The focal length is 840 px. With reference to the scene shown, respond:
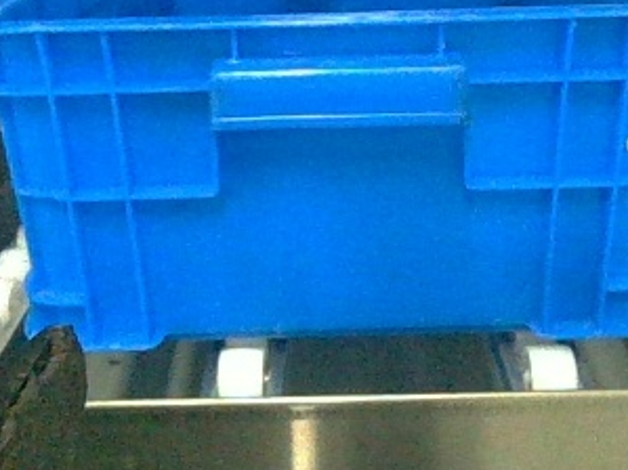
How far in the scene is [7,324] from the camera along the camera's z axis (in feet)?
1.498

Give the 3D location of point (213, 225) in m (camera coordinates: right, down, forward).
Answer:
(-0.045, -0.004, 0.377)

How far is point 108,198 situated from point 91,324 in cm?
6.6

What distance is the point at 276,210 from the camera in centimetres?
37.2

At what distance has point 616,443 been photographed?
1.178ft

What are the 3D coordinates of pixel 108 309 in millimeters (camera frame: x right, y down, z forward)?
(-96, 34, 400)

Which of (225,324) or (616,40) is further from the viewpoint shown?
(225,324)

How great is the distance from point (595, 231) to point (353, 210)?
0.360 ft

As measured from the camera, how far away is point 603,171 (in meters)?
0.361

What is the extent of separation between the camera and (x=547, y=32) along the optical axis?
0.329 meters

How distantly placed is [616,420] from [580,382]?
1.98 inches

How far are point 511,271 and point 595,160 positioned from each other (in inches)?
2.55

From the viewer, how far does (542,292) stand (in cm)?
39.4

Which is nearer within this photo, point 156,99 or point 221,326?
point 156,99

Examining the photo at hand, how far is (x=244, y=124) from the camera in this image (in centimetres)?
33.7

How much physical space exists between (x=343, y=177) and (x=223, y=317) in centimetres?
9.4

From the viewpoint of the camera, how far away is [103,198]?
0.368 meters

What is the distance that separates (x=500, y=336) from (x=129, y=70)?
0.719 ft

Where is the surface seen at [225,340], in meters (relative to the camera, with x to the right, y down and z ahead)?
(-0.043, 0.052, 0.420)

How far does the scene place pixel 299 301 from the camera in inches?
15.66
